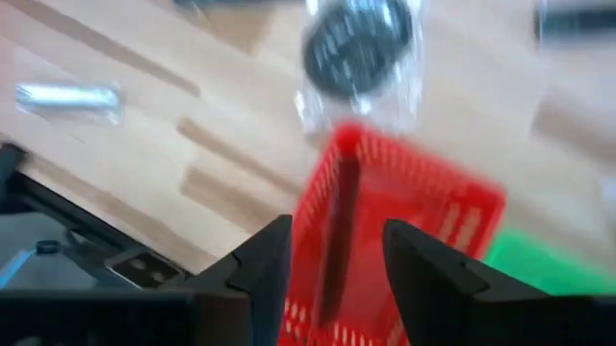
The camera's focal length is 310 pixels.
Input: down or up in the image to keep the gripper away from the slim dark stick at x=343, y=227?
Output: up
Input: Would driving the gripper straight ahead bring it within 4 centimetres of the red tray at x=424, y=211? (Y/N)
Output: N
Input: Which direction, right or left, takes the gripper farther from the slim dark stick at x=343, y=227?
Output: left
